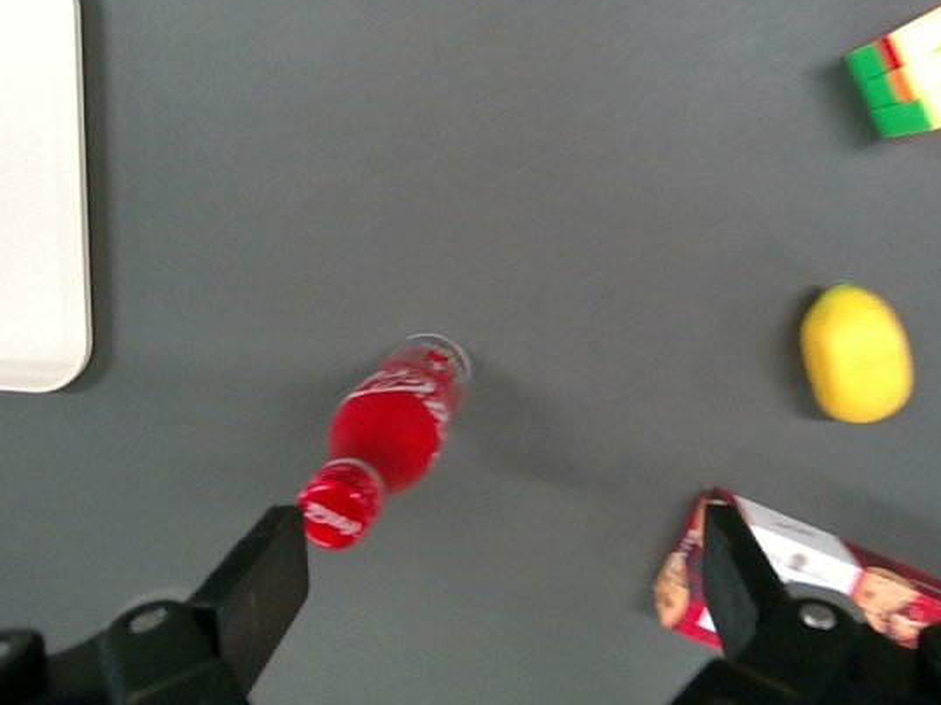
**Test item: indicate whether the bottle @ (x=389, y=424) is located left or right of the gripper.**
The answer is left.

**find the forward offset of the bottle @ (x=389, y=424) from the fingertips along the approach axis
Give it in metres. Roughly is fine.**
Roughly 0.15 metres ahead of the tips.

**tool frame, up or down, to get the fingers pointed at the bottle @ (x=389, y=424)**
The gripper should go down.

